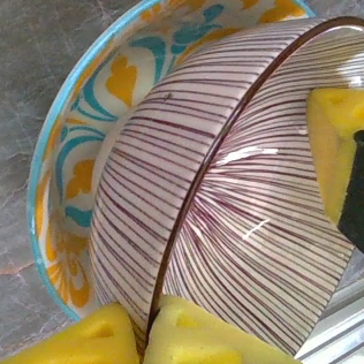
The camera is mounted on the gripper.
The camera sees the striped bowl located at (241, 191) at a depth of 162 millimetres.
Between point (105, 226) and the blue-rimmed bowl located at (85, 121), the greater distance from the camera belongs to the blue-rimmed bowl located at (85, 121).
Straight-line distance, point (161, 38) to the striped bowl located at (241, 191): 62 millimetres.
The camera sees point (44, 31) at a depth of 149 millimetres.
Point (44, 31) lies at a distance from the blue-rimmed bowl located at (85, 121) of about 44 millimetres.
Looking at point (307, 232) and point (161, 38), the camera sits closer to point (161, 38).
